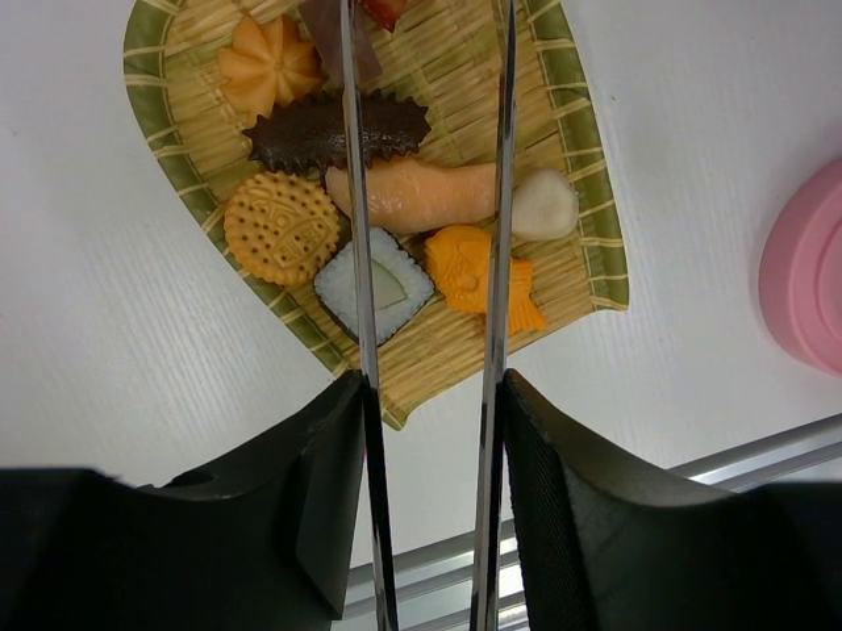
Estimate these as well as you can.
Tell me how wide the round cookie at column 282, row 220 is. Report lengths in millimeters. That'd be about 45 mm.
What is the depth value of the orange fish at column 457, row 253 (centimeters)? The camera is 22 cm from the orange fish at column 457, row 253.
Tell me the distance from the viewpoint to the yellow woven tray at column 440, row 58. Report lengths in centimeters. It's roughly 22 cm from the lens.
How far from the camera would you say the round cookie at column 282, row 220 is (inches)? The round cookie at column 282, row 220 sits about 8 in away.
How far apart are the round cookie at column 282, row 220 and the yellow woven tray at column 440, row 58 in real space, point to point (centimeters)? Just about 10 cm.
